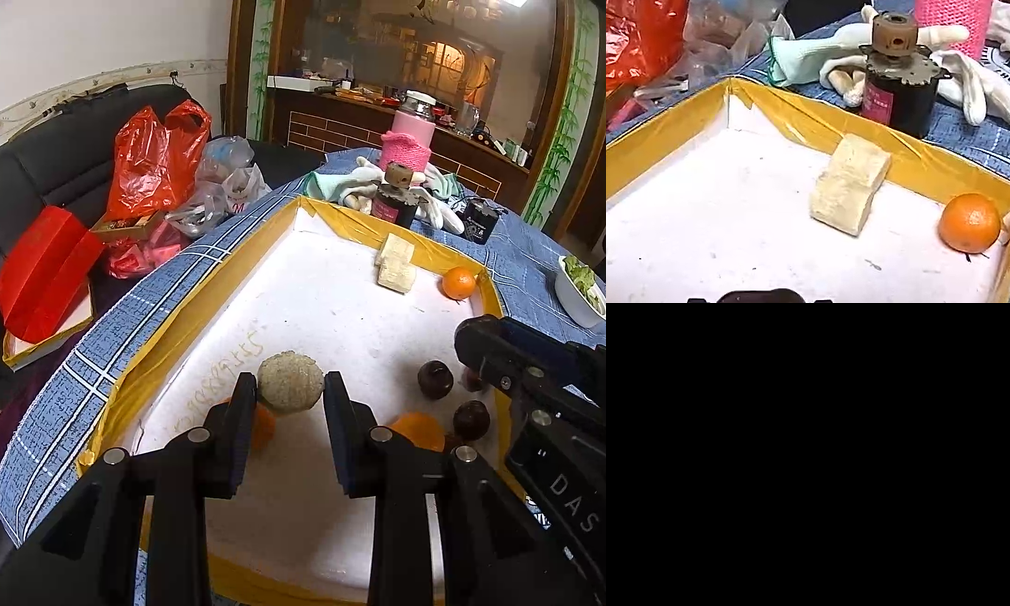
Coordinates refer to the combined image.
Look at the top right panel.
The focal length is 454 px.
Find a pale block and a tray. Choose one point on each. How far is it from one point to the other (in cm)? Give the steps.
Pale block: pixel (849, 186), depth ~ 25.1 cm
Tray: pixel (1009, 271), depth ~ 19.9 cm
Offset in the image plane ~ 8.5 cm
Depth offset = 25.1 - 19.9 = 5.2 cm
Distance = sqrt(offset in the image plane**2 + depth offset**2) = sqrt(8.5**2 + 5.2**2) = 10.0 cm
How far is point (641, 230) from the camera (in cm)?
26.3
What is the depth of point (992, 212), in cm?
22.7
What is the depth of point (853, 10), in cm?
105.5
